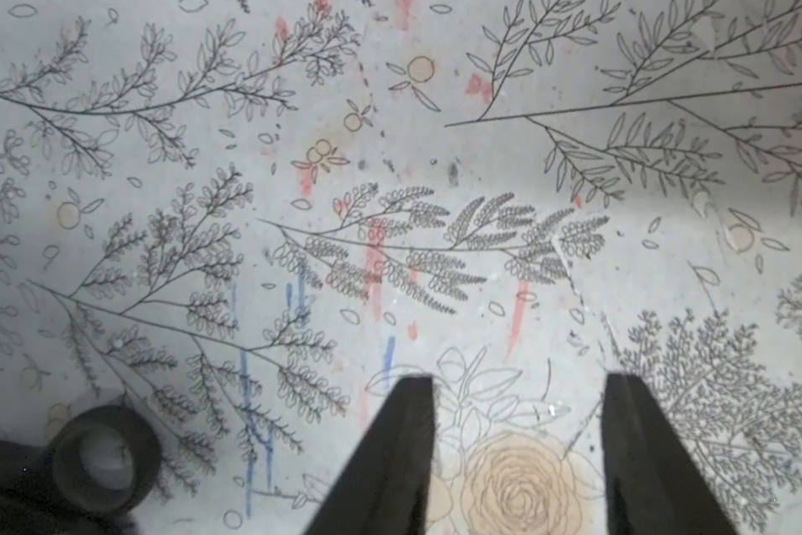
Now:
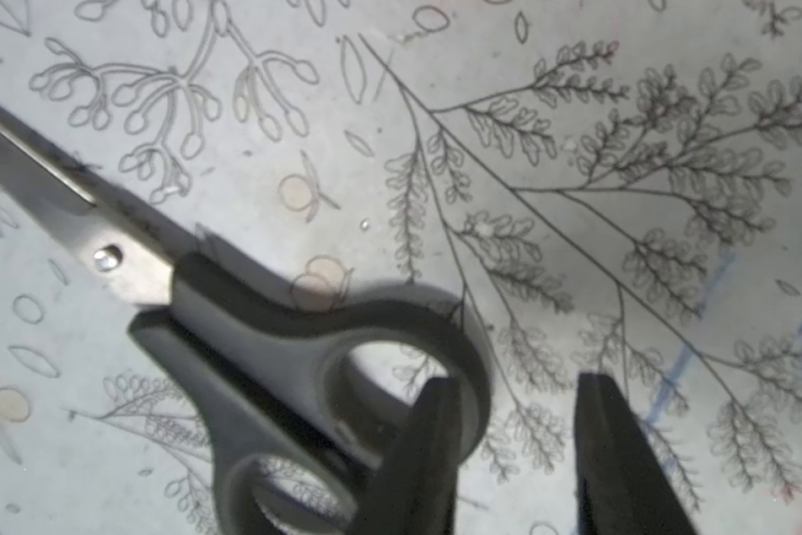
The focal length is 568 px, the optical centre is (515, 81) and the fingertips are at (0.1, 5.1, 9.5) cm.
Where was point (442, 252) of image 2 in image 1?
[105, 369]
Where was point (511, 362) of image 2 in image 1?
[163, 413]
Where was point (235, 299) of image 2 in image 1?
[16, 455]
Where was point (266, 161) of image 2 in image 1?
[11, 368]
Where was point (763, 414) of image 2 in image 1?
[300, 366]
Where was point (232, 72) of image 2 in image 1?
out of view
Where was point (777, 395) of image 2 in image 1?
[300, 350]
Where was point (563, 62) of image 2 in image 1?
[113, 236]
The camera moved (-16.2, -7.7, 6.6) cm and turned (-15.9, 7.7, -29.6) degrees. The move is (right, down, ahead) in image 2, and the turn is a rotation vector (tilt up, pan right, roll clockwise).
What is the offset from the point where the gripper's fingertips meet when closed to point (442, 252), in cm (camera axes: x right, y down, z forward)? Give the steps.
Match in image 1: (105, 369)
Lens distortion: small
With the camera's turn undone = (105, 369) rotated by (15.9, -7.7, 29.6) degrees = (-57, -48)
Parallax in x = -57 - 442 = -499 px
Pixels from centre = -57 - 515 = -572 px
Depth = (focal length * move right - pixels from centre * move ahead) / parallax = (568 * (-16.2) - (-572) * 6.6) / (-499) = (-9201.6 - (-3775.2)) / (-499) = -5426.4 / (-499) = 10.9 cm
Right of the camera ~ -1.4 cm
Down from the camera ~ 3.1 cm
From the fingertips = (right, down, depth) - fingertips = (-1.4, 3.1, 10.9) - (0.1, 5.1, 9.5) = (-1.5, -2.0, 1.4) cm
Between the fingers? no
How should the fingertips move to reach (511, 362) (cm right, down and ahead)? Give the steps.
Match in image 1: (163, 413)
Lens distortion: small
With the camera's turn undone = (163, 413) rotated by (15.9, -7.7, 29.6) degrees = (-6, 23)
Parallax in x = -6 - 511 = -517 px
Pixels from centre = -6 - 515 = -521 px
Depth = (focal length * move right - pixels from centre * move ahead) / parallax = (568 * (-16.2) - (-521) * 6.6) / (-517) = (-9201.6 - (-3438.6)) / (-517) = -5763 / (-517) = 11.1 cm
Right of the camera ~ -0.1 cm
Down from the camera ~ 5.1 cm
From the fingertips = (right, down, depth) - fingertips = (-0.1, 5.1, 11.1) - (0.1, 5.1, 9.5) = (-0.2, 0.0, 1.6) cm
Between the fingers? maybe
